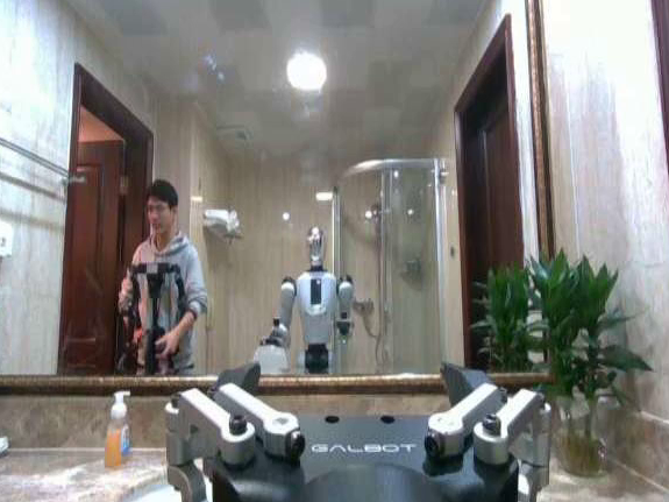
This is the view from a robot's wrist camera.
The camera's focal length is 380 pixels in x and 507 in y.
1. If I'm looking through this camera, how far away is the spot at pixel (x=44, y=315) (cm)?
158.2 cm
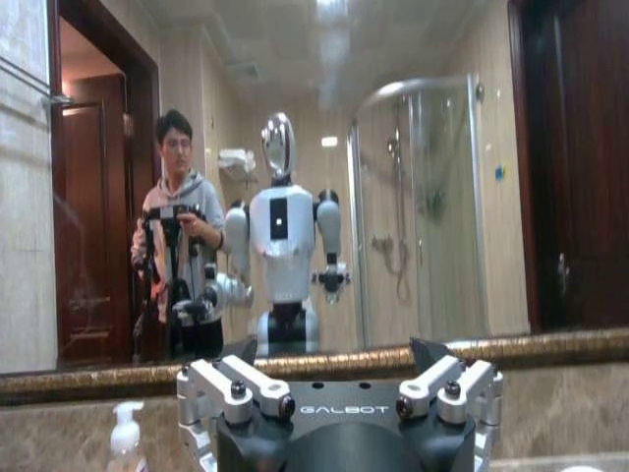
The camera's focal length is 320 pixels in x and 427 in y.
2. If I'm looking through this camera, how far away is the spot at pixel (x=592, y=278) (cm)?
124.8 cm
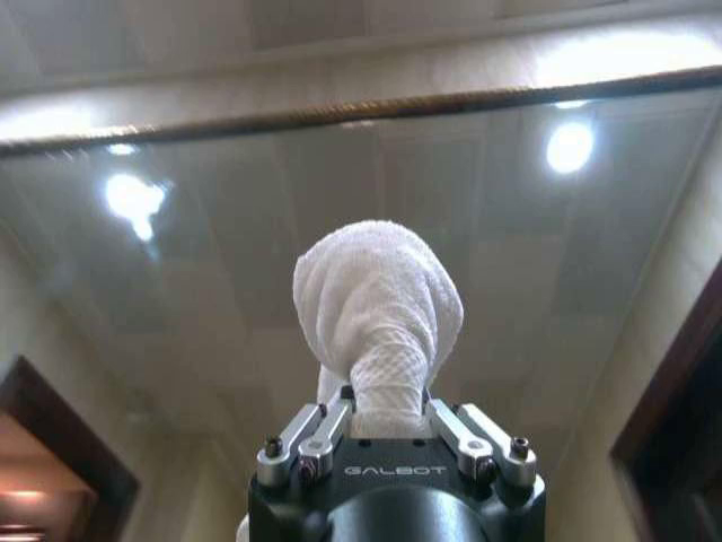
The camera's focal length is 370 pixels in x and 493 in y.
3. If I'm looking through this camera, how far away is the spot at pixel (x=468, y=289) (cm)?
120.1 cm
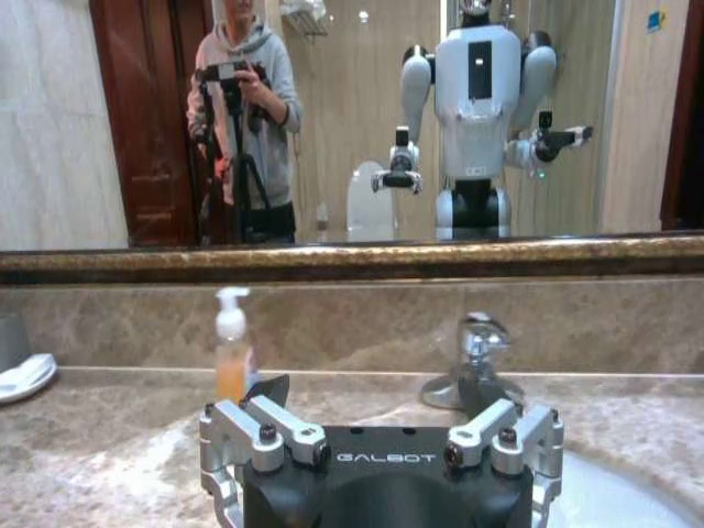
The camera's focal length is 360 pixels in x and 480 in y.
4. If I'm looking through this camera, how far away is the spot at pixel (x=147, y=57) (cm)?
159.4 cm
